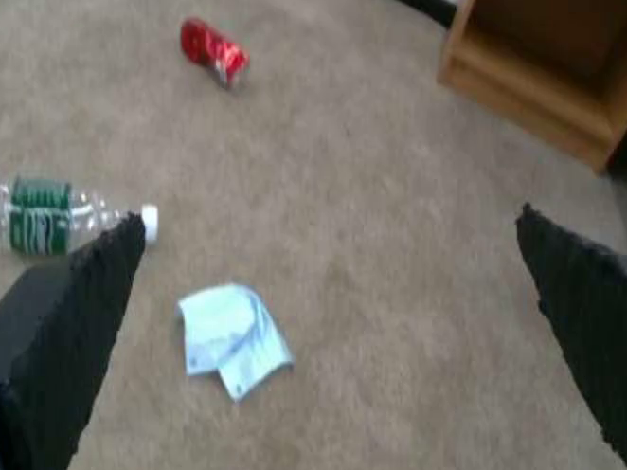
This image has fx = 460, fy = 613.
Q1. How long would a straight line from pixel <246, 189> to pixel <439, 406> be (cm)?
A1. approx 33.8 cm

Q2. what is distance of pixel <246, 189> to the camera
(Unit: cm)
A2. Roughly 66.3 cm from the viewpoint.

Q3. Tell me the distance between the camera and pixel <269, 187>. (Unit: cm)
A3. 68.0 cm.

Q4. Tell me how far into the scene pixel <596, 45> sits, measured from the camera. (Unit: cm)
A4. Somewhere near 111.7 cm.

Q5. Distance from camera: which is greater, pixel <351, 92> or pixel <416, 292>?
A5. Pixel <351, 92> is the more distant one.

